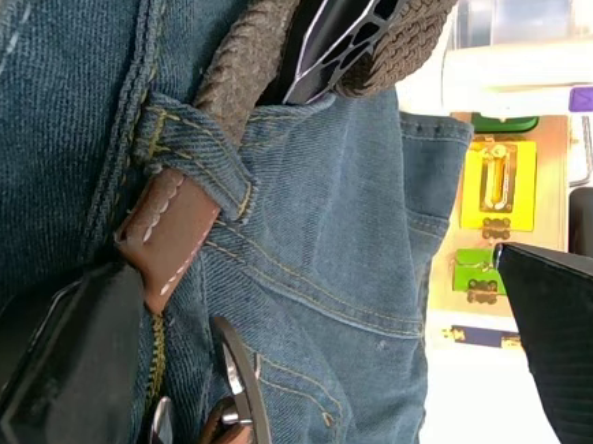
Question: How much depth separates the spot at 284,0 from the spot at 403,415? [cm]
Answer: 15.7 centimetres.

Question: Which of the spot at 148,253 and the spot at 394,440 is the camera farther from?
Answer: The spot at 394,440.

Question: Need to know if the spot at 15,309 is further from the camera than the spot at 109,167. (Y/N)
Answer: N.

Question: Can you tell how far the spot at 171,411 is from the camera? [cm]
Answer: 10.6 centimetres.

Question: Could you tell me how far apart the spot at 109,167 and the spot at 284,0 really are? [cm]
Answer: 6.4 centimetres.

